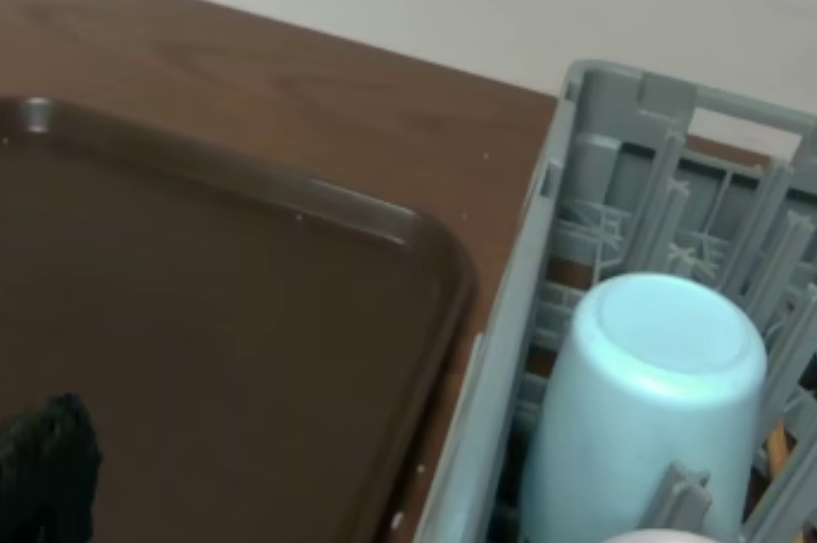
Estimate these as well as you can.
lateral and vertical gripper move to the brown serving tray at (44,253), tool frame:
left by 18.9 centimetres, down by 11.0 centimetres
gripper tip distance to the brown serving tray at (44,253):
31.8 centimetres
